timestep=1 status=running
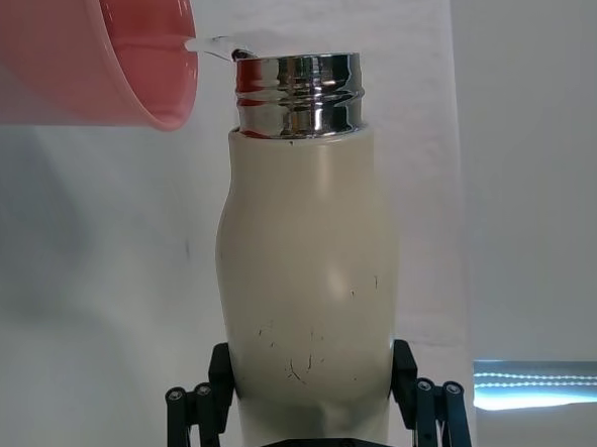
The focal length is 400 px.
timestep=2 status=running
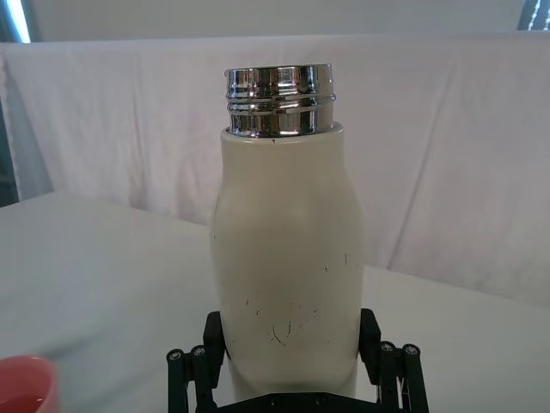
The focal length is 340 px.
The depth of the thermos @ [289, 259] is 0.122 meters.
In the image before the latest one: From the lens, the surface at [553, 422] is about 0.730 meters away.
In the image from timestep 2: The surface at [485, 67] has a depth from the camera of 0.402 meters.
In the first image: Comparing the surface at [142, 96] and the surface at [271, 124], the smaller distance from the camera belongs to the surface at [271, 124].
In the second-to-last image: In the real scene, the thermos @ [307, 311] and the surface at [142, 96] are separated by 0.097 meters, point to point.
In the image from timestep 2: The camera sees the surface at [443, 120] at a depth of 0.436 meters.
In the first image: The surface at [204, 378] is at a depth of 0.377 meters.
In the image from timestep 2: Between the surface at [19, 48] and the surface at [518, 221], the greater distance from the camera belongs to the surface at [19, 48].
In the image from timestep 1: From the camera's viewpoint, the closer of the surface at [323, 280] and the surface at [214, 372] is the surface at [323, 280].
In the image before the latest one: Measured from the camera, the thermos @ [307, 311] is 0.126 meters away.
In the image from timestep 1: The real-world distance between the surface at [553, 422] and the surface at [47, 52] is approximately 0.924 meters.
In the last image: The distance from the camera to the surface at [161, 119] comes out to 0.645 meters.
